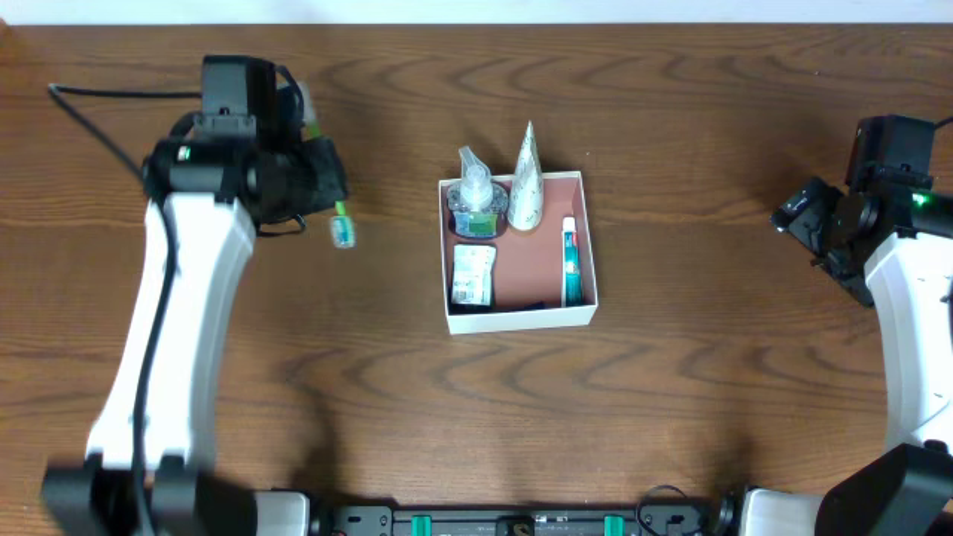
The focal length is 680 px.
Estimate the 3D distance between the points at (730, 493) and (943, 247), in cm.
35.3
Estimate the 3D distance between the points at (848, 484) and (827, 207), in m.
0.343
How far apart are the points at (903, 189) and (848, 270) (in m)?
0.184
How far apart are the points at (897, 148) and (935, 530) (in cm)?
31.5
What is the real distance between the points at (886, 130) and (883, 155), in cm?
2.5
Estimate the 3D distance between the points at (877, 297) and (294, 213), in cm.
51.8
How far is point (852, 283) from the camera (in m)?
0.698
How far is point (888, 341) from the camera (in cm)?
50.0
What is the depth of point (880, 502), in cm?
41.9
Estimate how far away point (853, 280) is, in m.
0.698
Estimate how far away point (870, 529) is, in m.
0.423
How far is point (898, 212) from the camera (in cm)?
52.0
